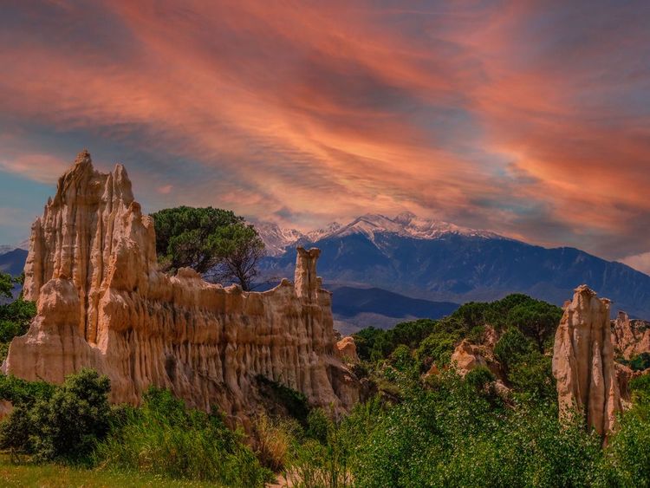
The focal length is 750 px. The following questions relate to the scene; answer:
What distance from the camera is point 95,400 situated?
1323 inches

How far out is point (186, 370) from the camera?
5078cm

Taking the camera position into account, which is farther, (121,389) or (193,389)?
(193,389)

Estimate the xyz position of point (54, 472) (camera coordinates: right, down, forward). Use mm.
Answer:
(-10628, 8978, 29281)

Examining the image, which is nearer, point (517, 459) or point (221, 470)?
point (517, 459)

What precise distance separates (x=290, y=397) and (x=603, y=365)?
24.5m

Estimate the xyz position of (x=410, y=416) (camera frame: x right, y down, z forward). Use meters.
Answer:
(3.59, 7.24, 31.34)

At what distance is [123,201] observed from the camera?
5225 cm

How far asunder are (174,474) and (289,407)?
89.3 ft

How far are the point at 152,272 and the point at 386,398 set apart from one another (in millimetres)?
32281

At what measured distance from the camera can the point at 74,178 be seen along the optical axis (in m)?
54.2

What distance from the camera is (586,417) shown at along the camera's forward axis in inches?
1859

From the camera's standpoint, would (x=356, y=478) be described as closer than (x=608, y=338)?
Yes

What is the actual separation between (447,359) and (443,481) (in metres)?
45.1

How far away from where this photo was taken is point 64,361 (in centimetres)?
3662

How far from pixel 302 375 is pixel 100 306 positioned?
26.7 m

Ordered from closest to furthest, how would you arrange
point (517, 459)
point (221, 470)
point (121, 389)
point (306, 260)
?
1. point (517, 459)
2. point (221, 470)
3. point (121, 389)
4. point (306, 260)

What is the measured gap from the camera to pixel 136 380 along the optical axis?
43.3 m

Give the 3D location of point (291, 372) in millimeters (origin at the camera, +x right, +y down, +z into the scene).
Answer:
(-2890, 11109, 64625)

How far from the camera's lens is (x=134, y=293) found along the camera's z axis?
4578cm

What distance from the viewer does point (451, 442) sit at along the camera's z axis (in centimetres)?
2906

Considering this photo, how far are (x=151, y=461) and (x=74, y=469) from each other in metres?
3.30

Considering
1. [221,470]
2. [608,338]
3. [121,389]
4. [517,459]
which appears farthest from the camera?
[608,338]
